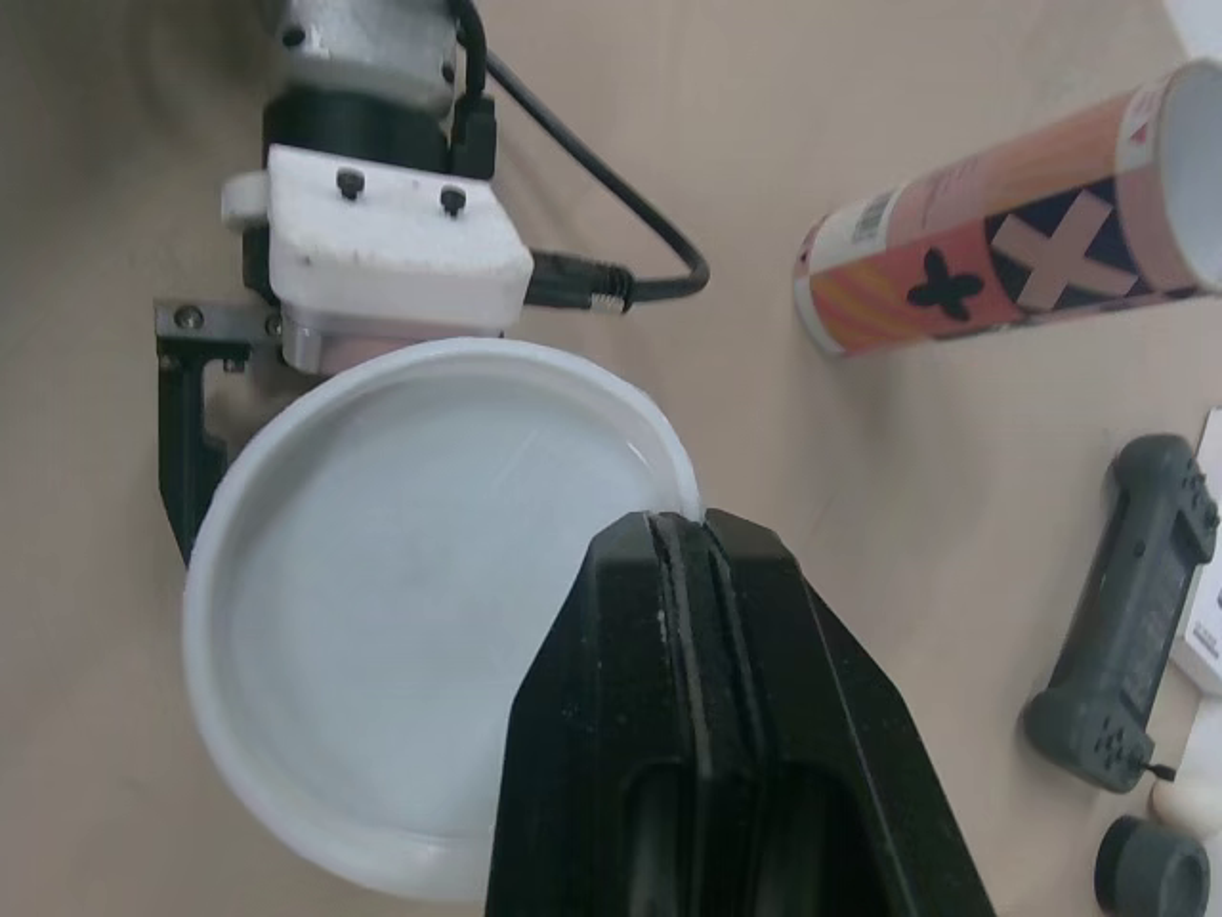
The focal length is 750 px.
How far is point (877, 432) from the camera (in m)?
0.366
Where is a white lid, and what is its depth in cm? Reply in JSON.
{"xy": [396, 535], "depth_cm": 10.2}
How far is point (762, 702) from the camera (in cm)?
6.0
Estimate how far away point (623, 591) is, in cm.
7.0
